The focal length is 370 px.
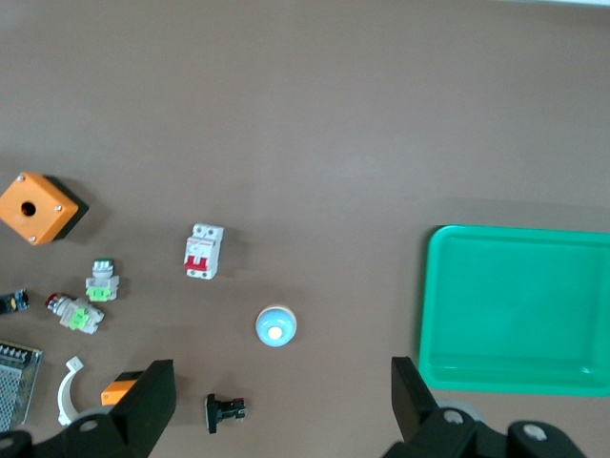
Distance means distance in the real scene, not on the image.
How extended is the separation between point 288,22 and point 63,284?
1.787 feet

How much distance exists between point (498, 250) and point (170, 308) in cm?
54.1

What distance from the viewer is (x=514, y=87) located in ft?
1.878

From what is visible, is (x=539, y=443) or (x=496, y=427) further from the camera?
(x=496, y=427)

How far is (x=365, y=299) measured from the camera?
1.966ft

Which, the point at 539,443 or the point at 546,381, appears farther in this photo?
the point at 546,381

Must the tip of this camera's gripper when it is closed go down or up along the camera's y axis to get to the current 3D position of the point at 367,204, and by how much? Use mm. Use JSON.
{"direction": "up", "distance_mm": 101}

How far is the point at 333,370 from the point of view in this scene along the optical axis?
1.999 ft

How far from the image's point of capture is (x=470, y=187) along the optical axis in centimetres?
58.6

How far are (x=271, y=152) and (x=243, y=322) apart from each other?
27.7cm

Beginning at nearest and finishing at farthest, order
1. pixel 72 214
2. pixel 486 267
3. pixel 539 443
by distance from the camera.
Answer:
pixel 539 443, pixel 72 214, pixel 486 267

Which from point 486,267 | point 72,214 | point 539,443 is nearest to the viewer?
point 539,443

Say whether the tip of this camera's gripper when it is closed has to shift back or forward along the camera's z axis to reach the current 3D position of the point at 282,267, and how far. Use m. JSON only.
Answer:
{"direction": "forward", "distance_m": 0.429}

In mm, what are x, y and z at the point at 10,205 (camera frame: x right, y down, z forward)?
(-418, -35, 513)

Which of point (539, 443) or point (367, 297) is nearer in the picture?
point (539, 443)

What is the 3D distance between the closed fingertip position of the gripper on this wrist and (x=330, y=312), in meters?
0.445

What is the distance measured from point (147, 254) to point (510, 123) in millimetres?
612

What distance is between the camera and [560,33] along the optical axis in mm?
566

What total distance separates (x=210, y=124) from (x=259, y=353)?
14.75 inches

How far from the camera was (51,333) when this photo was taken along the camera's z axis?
1.954ft

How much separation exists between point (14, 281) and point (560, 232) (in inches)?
34.41

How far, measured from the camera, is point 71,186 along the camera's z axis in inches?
22.62

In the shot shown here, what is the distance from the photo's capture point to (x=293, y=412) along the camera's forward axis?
0.615 meters

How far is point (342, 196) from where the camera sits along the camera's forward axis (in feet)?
1.914

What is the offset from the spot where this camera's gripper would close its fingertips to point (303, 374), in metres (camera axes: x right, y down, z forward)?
(0.005, 0.178, 0.446)

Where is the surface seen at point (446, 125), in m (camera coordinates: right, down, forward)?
(0.218, -0.165, 0.576)

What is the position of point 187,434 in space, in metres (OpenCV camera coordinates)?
(-0.202, 0.343, 0.616)
